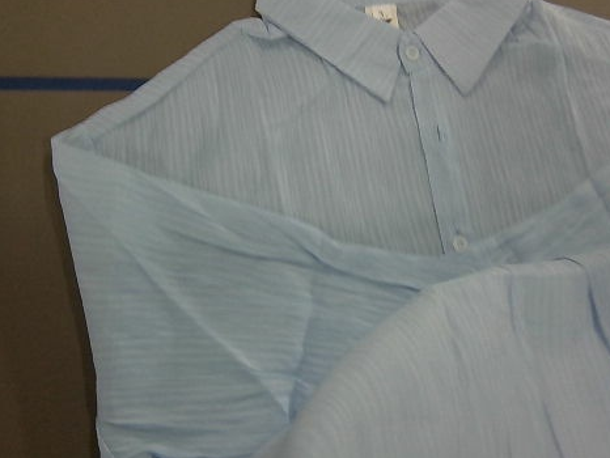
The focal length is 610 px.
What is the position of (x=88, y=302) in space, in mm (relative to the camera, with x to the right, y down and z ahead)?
(-139, 48, 387)

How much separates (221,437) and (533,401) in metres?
0.187

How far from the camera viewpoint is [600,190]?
47.6 cm

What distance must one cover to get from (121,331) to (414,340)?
7.39 inches

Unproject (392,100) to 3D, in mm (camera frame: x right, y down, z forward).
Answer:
(65, -97, 458)

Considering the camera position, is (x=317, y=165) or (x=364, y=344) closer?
(x=364, y=344)

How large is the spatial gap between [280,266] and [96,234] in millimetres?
125

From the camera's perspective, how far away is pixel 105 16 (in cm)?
43.0

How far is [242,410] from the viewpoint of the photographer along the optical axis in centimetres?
39.1

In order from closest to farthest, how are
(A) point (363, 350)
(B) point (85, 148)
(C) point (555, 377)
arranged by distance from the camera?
(A) point (363, 350), (C) point (555, 377), (B) point (85, 148)

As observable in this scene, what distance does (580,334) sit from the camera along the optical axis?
0.374 metres

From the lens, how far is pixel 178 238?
40.7cm

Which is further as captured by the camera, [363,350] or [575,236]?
[575,236]

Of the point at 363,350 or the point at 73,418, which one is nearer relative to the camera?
the point at 363,350

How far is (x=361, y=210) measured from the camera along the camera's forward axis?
43.5 cm

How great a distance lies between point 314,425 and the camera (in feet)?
0.887

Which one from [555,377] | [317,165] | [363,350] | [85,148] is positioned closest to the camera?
[363,350]

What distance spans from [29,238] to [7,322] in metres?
0.055

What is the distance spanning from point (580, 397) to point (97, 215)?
321 mm

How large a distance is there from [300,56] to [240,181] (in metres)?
0.109

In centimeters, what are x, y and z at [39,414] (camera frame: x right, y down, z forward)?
(-16.3, 11.4, 37.0)

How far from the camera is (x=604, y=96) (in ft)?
1.620

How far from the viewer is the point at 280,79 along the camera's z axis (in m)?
0.445
